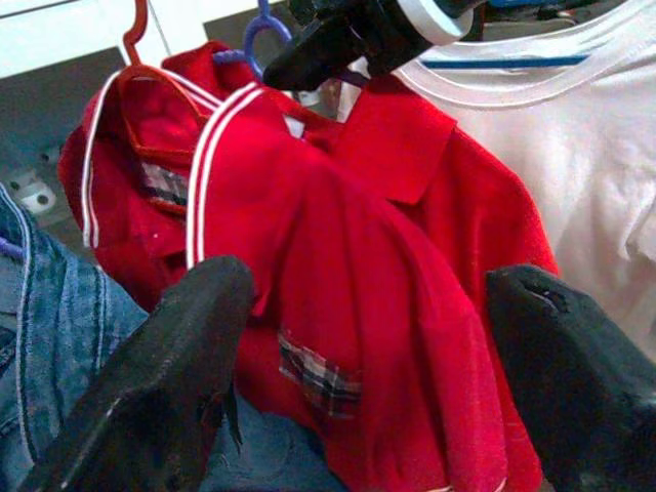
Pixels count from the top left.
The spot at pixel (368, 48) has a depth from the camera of 22.1 cm.
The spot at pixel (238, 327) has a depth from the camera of 9.0 cm.
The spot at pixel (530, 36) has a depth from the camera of 37.2 cm.
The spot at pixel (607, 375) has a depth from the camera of 6.2 cm.
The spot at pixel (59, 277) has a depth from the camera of 18.3 cm.
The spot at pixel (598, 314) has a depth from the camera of 7.2 cm.
